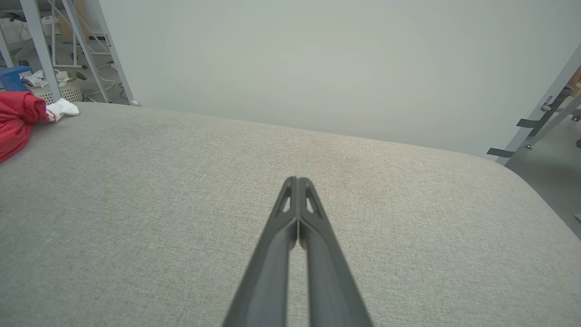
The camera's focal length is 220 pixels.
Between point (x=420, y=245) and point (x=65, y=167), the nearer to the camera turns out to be point (x=420, y=245).
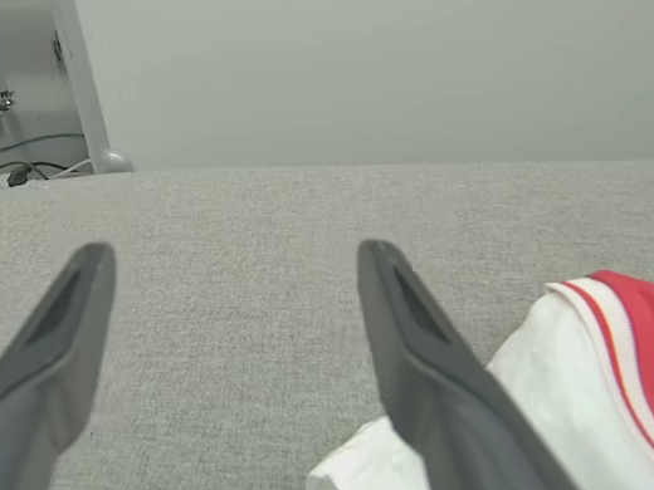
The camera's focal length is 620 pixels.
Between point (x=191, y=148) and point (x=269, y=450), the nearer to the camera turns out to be point (x=269, y=450).
